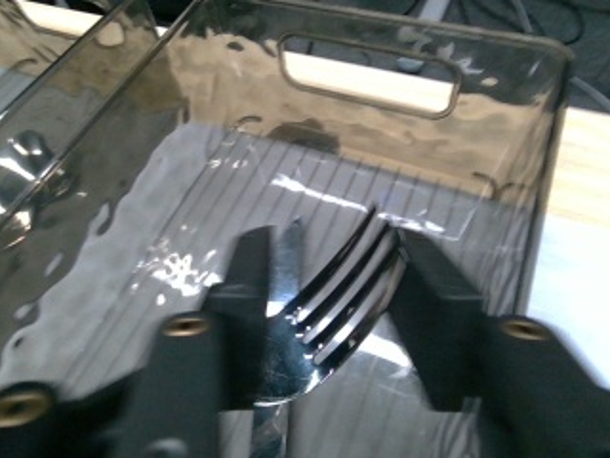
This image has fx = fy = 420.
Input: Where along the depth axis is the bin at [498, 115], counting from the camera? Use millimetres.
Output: Its depth is about 179 millimetres.
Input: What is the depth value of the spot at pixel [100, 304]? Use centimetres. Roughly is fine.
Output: That's 19 centimetres.
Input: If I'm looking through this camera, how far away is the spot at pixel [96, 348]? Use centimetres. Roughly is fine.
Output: It's about 18 centimetres away.
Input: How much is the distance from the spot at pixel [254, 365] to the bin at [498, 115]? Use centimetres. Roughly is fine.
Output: Straight line: 16 centimetres.
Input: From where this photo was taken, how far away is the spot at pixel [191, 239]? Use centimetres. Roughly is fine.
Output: 21 centimetres.
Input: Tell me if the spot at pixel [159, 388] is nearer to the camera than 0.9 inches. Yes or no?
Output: no
